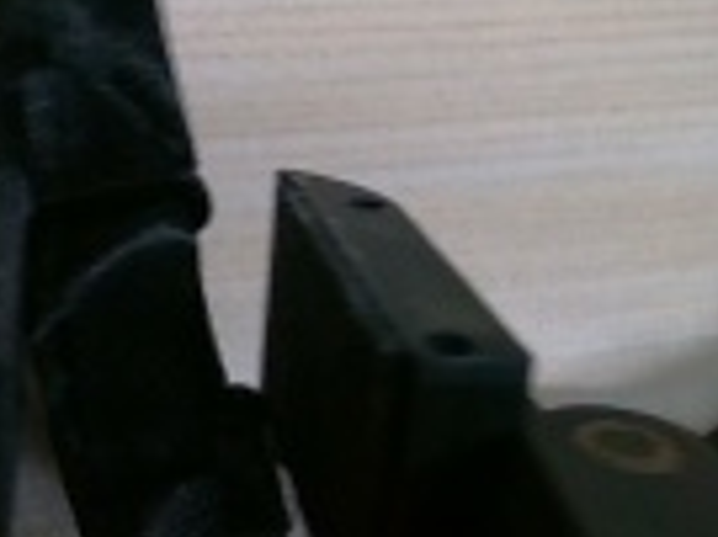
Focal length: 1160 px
**Camera distance of the point at (380, 353)?**
0.083m

**Estimate how far from the lens the point at (364, 311) is.**
0.087m

**is the point at (77, 210) further away than 0.3m from cam**
no

**Please compare the point at (300, 273) and the point at (231, 7) and say which is nearer to the camera.**
the point at (300, 273)

**How far are the point at (77, 210) and the point at (300, 273) from each other?**
0.021m

**the depth at the point at (50, 87)?**
0.100m

